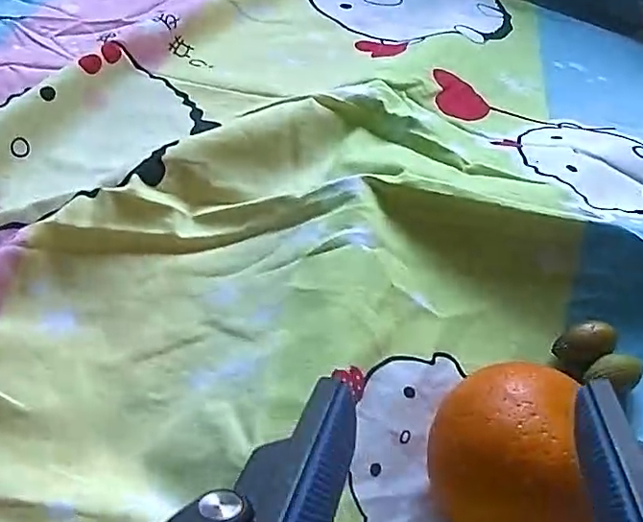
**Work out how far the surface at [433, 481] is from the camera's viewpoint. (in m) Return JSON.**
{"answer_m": 0.167}

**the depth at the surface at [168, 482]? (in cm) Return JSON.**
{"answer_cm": 18.0}

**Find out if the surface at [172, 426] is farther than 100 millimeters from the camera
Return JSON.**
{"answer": true}

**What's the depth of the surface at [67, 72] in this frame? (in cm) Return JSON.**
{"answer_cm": 27.7}

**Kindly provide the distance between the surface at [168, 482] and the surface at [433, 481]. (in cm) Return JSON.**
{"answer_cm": 8.5}

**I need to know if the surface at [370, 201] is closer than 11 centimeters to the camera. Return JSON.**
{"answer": false}

